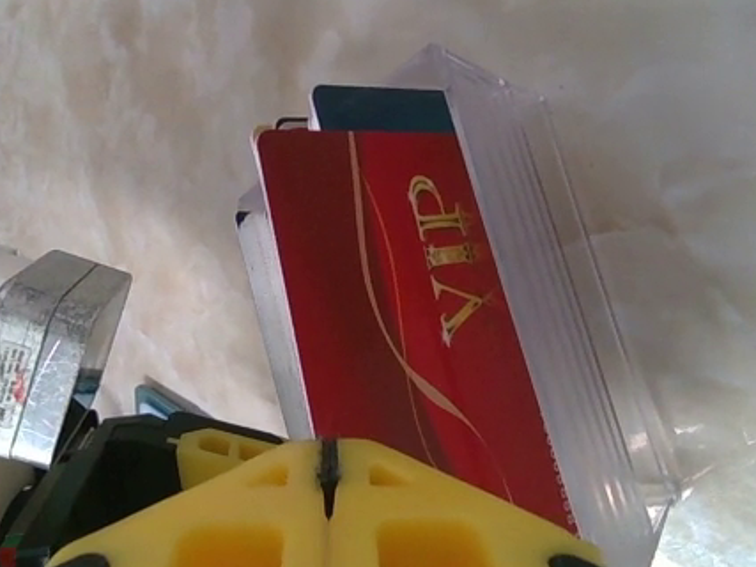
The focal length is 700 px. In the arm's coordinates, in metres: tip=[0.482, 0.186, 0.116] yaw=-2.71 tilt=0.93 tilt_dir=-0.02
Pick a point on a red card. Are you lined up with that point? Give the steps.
Red card: at (416, 333)
Spot straight below the gripper: (672, 341)
Offset right in the image ≈ -0.013 m
Offset up in the image ≈ 0.012 m
Image right, in the arm's axes = (cos(yaw), sin(yaw)) = (cos(-2.71), sin(-2.71)) = (-0.908, -0.418)
Image up, in the arm's axes = (-sin(yaw), cos(yaw)) = (0.418, -0.908)
Move = offset right · image right + offset up · image up = -0.013 · (-0.908, -0.418) + 0.012 · (0.418, -0.908) = (0.017, -0.005) m
New position = tip + move = (0.482, 0.186) + (0.017, -0.005) = (0.499, 0.181) m
Distance to move = √(0.017² + (-0.005)²) = 0.018 m
Lined up (within 0.02 m)? 0.018 < 0.02, so yes
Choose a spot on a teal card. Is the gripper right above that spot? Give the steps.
Teal card: at (381, 108)
Spot straight below the gripper: (672, 341)
Offset right in the image ≈ -0.030 m
Offset up in the image ≈ 0.051 m
Image right, in the arm's axes = (cos(yaw), sin(yaw)) = (cos(-2.71), sin(-2.71)) = (-0.908, -0.418)
Image up, in the arm's axes = (-sin(yaw), cos(yaw)) = (0.418, -0.908)
Move = offset right · image right + offset up · image up = -0.030 · (-0.908, -0.418) + 0.051 · (0.418, -0.908) = (0.049, -0.034) m
New position = tip + move = (0.482, 0.186) + (0.049, -0.034) = (0.531, 0.152) m
Distance to move = √(0.049² + (-0.034)²) = 0.060 m
Lined up (within 0.02 m)? 0.060 ≥ 0.02, so no
